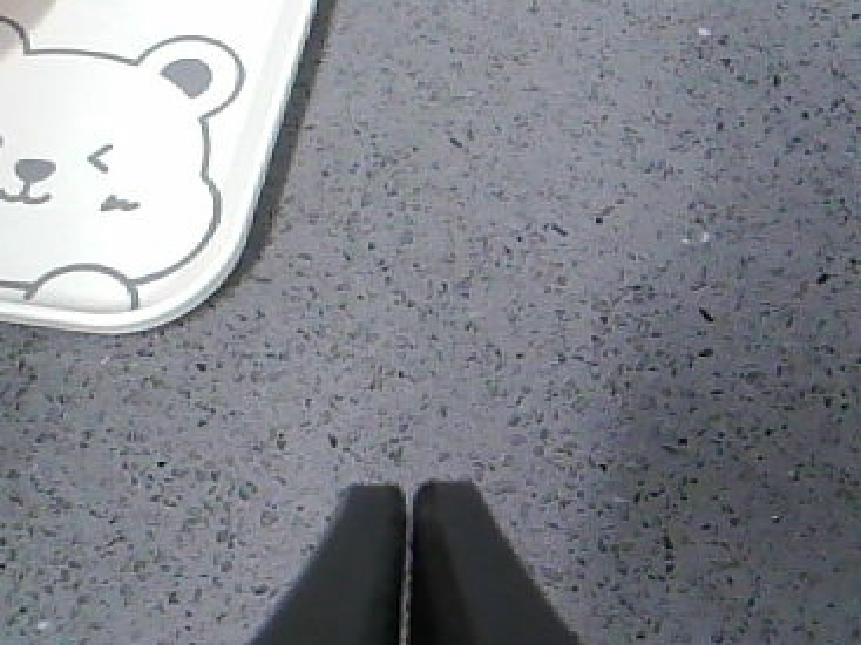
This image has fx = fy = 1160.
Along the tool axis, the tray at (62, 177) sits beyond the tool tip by twenty-three centimetres.
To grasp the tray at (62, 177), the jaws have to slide left.
